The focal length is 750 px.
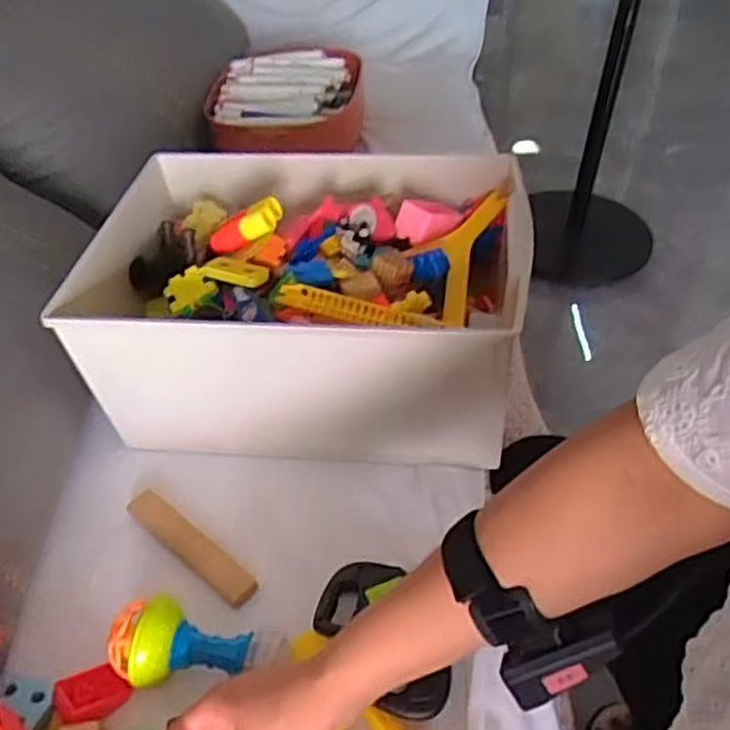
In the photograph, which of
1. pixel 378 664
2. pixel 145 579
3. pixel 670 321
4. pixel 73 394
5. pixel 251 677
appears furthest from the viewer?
pixel 670 321

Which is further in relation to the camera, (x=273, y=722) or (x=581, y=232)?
(x=581, y=232)

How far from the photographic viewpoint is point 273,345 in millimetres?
617

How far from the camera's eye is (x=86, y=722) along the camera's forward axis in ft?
1.733

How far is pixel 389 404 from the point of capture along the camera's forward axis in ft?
2.162

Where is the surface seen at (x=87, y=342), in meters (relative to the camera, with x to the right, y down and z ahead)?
(-0.238, -0.020, 0.641)

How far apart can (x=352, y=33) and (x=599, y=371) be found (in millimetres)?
902

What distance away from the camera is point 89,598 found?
2.070 ft

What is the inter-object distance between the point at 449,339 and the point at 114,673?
358mm

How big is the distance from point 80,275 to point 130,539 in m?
0.270

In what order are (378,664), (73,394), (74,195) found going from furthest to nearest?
1. (74,195)
2. (73,394)
3. (378,664)

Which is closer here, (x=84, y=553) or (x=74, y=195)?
(x=84, y=553)

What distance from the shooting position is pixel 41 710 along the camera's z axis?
1.810 ft

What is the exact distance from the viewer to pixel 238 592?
61.8 centimetres

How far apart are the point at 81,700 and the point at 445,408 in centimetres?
36.2

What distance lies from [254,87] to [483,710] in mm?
927

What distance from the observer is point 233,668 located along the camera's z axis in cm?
55.2

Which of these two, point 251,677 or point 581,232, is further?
point 581,232

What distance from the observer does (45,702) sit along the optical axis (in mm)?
556

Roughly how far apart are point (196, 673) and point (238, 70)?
916mm

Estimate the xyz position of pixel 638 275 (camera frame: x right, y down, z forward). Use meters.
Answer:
(0.588, -0.193, 1.609)

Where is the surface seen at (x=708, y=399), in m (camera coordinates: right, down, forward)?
(0.148, 0.015, 0.321)

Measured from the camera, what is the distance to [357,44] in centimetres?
168.1
